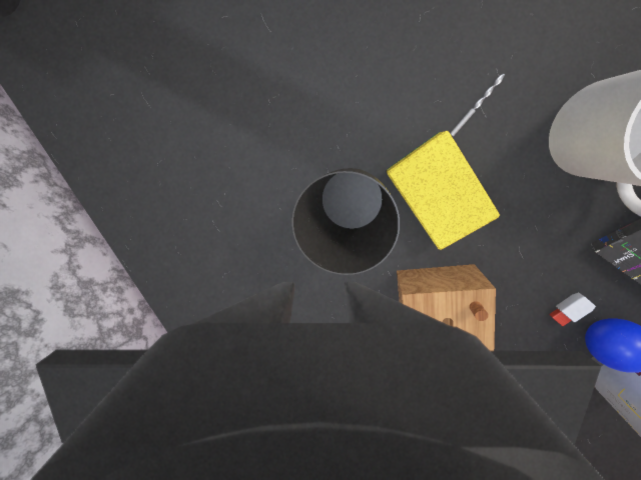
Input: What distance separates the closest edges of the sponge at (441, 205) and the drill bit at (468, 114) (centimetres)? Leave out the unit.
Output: 0.5
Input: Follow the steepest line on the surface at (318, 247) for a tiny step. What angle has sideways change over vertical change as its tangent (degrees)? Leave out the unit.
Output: 3
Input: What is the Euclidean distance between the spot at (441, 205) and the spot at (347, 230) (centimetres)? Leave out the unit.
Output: 10.6
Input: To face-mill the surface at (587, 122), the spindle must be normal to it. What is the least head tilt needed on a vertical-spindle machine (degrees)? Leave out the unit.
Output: 90
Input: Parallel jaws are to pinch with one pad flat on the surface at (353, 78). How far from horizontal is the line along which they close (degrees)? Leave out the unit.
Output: 90
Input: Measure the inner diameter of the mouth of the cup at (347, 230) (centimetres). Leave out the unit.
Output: 8.4
